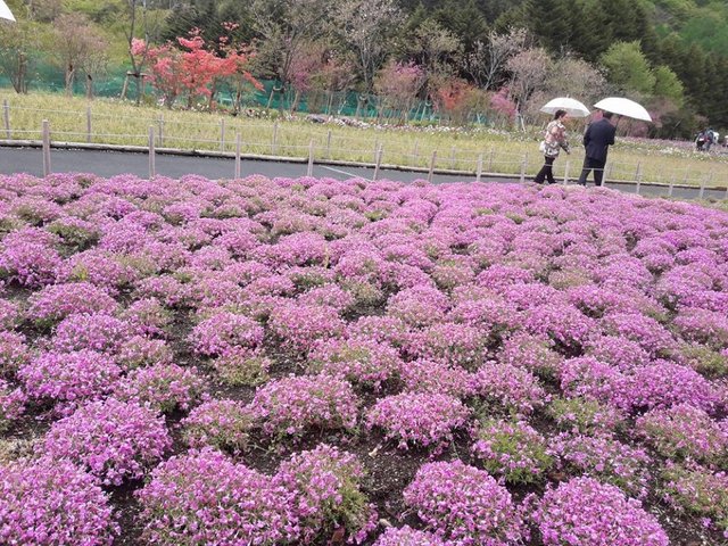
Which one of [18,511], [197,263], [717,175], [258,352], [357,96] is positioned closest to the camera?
[18,511]

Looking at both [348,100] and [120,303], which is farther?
[348,100]

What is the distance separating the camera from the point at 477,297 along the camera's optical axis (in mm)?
8672

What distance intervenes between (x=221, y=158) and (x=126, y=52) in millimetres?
40152

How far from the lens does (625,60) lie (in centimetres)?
7162

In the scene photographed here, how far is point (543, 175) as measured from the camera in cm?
2152

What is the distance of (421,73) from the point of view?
184ft

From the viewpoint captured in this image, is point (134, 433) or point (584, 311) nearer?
point (134, 433)

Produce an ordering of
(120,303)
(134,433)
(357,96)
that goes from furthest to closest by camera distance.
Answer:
(357,96), (120,303), (134,433)

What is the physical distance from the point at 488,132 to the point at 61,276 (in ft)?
150

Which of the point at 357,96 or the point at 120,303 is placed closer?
the point at 120,303

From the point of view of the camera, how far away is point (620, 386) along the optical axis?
6363 millimetres

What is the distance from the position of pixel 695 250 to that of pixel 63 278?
40.3 ft

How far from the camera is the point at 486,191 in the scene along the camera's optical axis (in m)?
18.0

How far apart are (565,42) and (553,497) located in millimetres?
78667

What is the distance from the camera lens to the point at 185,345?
6.83 m

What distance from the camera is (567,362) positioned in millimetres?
6750

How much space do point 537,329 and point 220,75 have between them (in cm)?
4161

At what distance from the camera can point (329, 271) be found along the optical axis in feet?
30.7

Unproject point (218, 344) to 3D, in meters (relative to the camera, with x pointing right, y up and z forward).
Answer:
(-1.66, -0.82, 6.58)

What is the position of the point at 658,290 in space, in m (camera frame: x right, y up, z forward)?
(5.20, -0.31, 10.15)

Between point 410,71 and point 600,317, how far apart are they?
162ft

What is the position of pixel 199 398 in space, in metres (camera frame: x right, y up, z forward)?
(-1.64, -1.25, 5.71)
